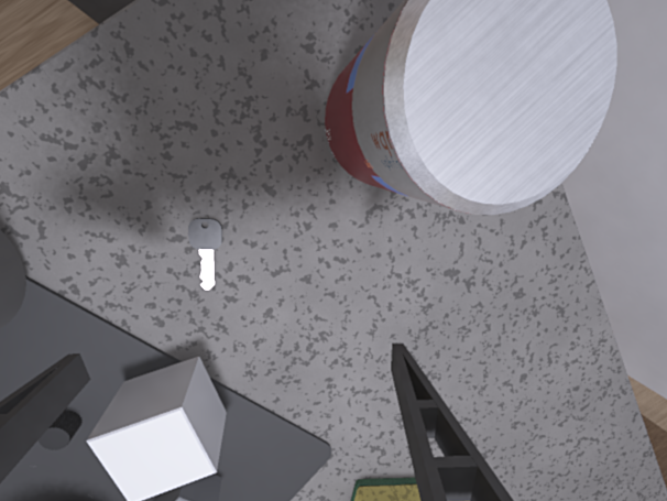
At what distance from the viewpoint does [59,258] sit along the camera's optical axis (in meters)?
0.185

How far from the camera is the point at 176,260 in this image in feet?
0.646

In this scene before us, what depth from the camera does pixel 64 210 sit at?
0.588 feet

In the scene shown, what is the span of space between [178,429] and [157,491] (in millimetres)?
41

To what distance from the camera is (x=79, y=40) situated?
0.531 ft

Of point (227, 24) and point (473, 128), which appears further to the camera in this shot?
point (227, 24)

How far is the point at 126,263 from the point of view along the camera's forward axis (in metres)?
0.192

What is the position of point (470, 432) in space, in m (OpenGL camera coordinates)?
(0.116, -0.154, -0.279)

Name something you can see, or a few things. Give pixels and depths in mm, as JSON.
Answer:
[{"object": "key", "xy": [206, 246], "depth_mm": 195}, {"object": "cube", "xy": [161, 431], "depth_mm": 169}, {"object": "cap", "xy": [61, 431], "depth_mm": 194}, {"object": "can", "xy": [476, 96], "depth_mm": 92}]

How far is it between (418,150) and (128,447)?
196 mm

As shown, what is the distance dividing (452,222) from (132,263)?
0.656ft

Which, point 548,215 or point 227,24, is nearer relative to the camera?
point 227,24

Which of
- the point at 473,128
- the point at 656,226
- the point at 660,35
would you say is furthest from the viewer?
the point at 656,226

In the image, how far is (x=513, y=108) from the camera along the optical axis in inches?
3.75

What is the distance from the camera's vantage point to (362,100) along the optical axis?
0.365ft

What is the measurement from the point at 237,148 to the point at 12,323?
6.26 inches

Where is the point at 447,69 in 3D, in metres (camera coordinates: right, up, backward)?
(0.030, 0.048, -0.089)

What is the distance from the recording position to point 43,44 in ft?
2.427
